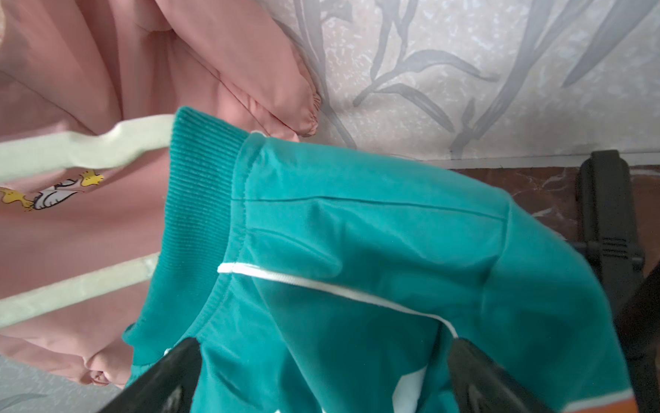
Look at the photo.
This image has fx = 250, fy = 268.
Tell me the distance from the viewpoint to point (102,341). (in millimeters) A rough figure will do. -> ~278 mm.
From where the camera sits, does point (166,25) lie nearer than point (396,102)? -> Yes.
Less than 200 mm between the lens and point (369,76)? -> No.
What depth would a depth sensor at the camera report for point (569,21) (millimeters)? A rough figure will do. -> ~254 mm.
please estimate depth for point (169,239)
(in millimeters) A rough figure will do. -> ~138 mm.
Point (140,247) is how far from the camera (millimeters)? A rough figure will do. -> ~321 mm.
Estimate the true distance between point (169,239) and point (102,341). (in millimeters) A rough figure will do. -> ~253 mm.
